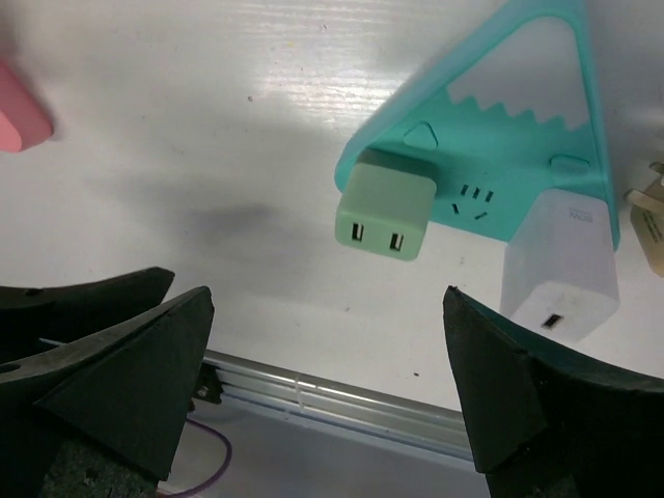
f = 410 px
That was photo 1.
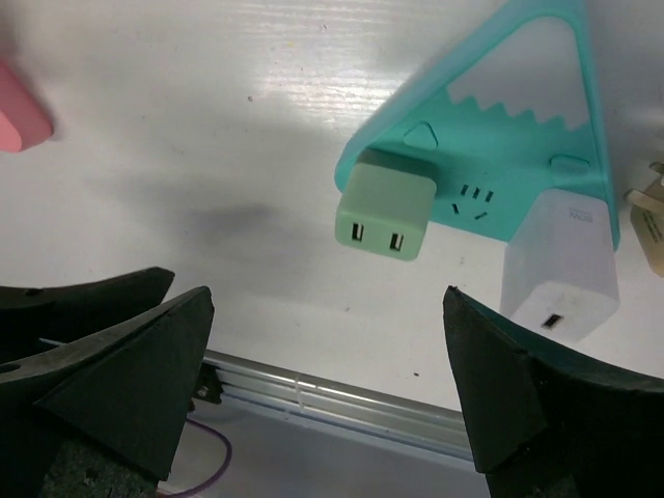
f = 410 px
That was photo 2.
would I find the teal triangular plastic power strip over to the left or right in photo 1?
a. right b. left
a.
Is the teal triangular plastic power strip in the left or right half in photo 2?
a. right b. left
a.
